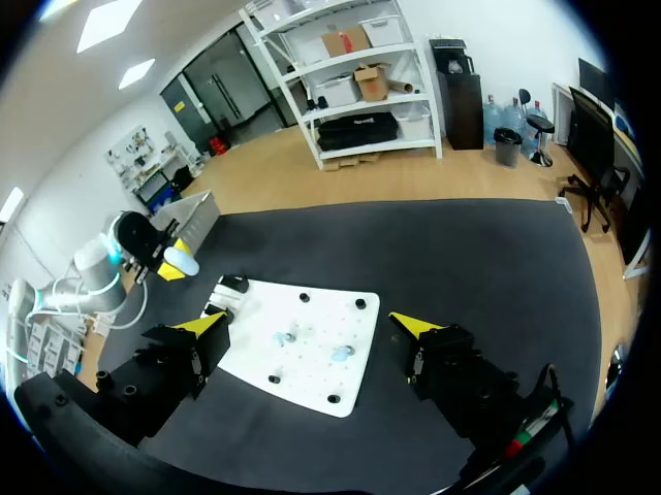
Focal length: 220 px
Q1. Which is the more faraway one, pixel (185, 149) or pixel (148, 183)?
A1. Looks like pixel (185, 149).

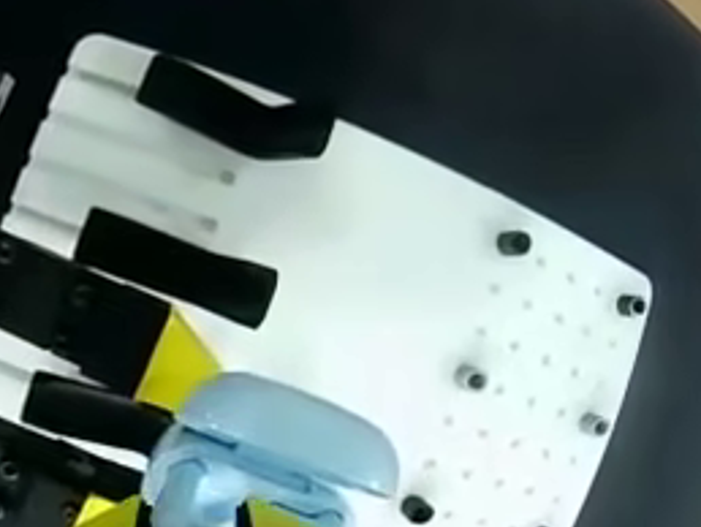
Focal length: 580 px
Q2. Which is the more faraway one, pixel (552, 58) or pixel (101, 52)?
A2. Looks like pixel (552, 58).

